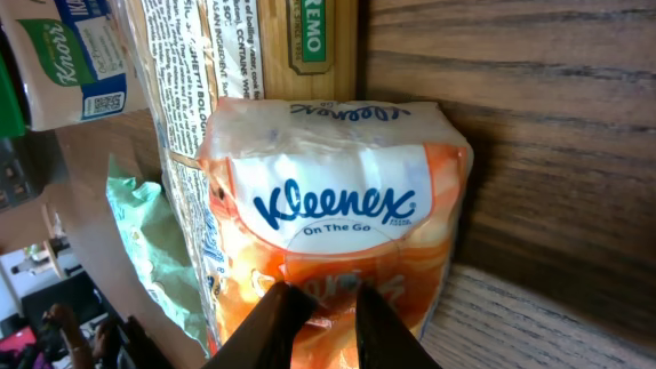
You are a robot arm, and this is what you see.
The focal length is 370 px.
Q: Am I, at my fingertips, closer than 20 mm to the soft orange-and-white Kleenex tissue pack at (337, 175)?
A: No
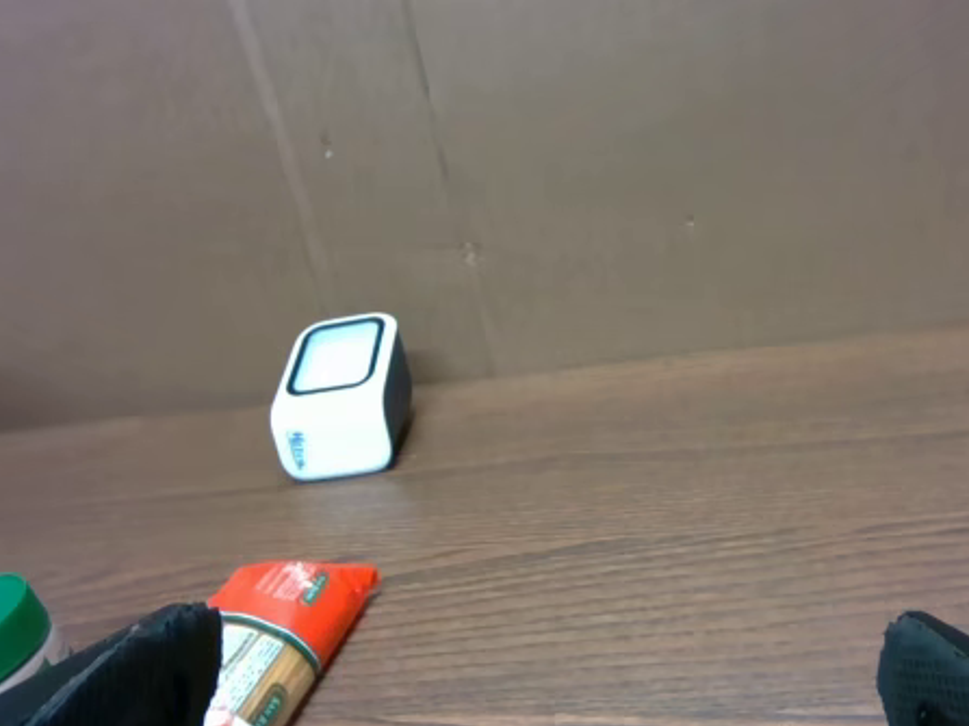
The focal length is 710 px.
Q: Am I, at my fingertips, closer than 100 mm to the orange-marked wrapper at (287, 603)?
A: No
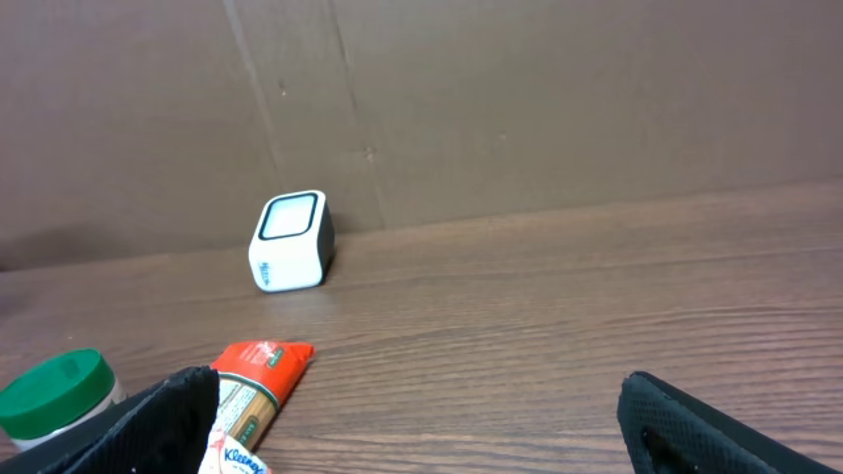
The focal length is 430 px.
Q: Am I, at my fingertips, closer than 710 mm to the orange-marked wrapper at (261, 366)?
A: Yes
